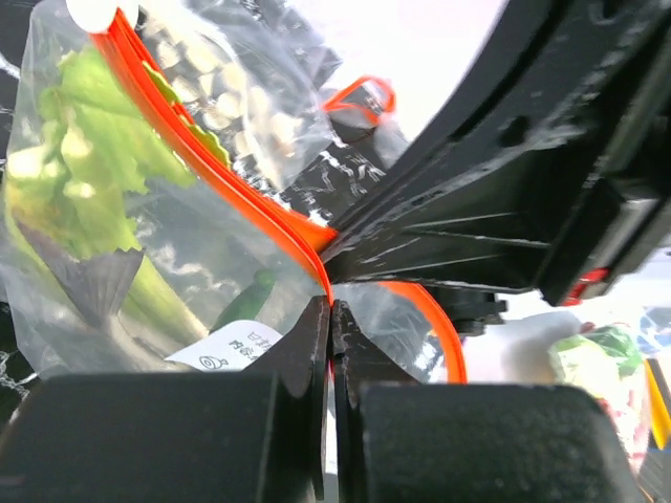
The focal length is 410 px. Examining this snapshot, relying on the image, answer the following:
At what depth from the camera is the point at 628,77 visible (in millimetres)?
93

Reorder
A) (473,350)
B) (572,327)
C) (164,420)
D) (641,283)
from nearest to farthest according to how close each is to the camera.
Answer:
(164,420), (473,350), (572,327), (641,283)

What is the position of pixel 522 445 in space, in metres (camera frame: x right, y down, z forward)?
(0.014, 0.015, 0.031)

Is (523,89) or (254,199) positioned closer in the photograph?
(523,89)

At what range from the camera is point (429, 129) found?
13.2 cm

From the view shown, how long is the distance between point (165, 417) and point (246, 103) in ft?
1.437

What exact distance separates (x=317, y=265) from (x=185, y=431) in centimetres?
11.0

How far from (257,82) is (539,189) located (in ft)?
1.148

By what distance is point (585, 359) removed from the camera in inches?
25.13

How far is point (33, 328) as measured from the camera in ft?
1.068

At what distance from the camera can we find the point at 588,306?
833 mm

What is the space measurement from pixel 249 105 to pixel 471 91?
13.74 inches

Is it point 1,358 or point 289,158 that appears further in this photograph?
point 289,158

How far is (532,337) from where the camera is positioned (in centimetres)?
70.5

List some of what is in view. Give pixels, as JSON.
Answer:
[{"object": "thin red-orange zipper strip", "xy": [225, 183]}]

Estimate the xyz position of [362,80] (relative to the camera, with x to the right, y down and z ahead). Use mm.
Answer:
(32, -221, 515)

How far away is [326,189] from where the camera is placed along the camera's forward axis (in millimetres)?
535

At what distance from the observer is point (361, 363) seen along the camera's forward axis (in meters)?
0.086
